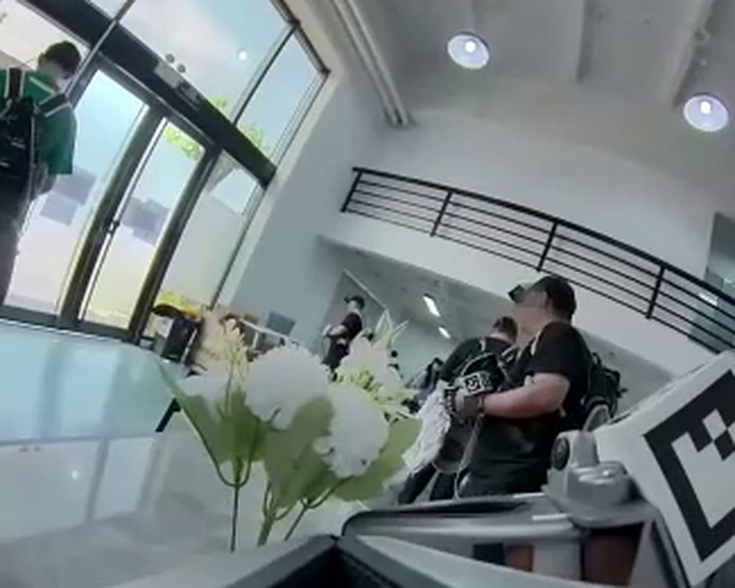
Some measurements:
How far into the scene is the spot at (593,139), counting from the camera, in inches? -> 167.7
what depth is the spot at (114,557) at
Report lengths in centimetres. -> 22.4
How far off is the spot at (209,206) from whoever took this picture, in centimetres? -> 357.6
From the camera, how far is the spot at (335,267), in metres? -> 5.409
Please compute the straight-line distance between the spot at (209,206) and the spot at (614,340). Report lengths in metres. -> 4.740
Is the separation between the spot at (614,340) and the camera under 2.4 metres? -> No
